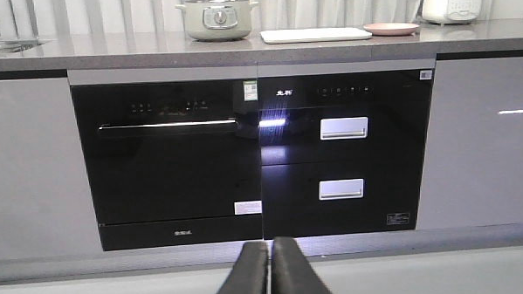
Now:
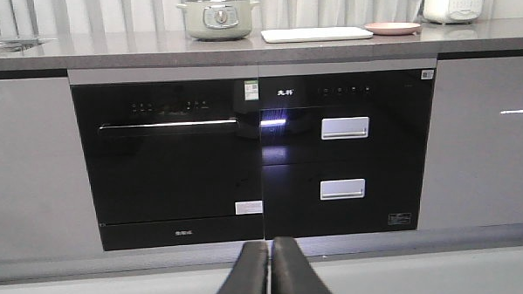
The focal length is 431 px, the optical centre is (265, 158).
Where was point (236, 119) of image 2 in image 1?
[235, 120]
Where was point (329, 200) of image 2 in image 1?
[328, 200]
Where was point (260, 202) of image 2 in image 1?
[259, 202]
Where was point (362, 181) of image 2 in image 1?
[361, 181]
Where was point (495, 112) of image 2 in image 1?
[493, 113]
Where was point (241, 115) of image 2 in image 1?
[240, 115]
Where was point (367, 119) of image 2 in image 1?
[365, 119]
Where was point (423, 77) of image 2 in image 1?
[421, 77]
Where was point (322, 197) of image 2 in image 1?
[321, 197]
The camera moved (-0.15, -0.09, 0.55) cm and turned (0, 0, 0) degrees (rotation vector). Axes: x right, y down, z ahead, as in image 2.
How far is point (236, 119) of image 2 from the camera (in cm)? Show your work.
In image 1: (235, 120)
Lens distortion: small
Corrected for the turn = (235, 120) rotated by (0, 0, 0) degrees = (235, 120)
Shift in x = 235 − 236 = -1 px, too small to triangulate
Estimated depth ≈ 143.0 cm
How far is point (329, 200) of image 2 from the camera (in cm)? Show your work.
In image 1: (328, 200)
Lens distortion: small
Corrected for the turn = (328, 200) rotated by (0, 0, 0) degrees = (328, 200)
Shift in x = 328 − 329 = -1 px, too small to triangulate
Estimated depth ≈ 158.7 cm
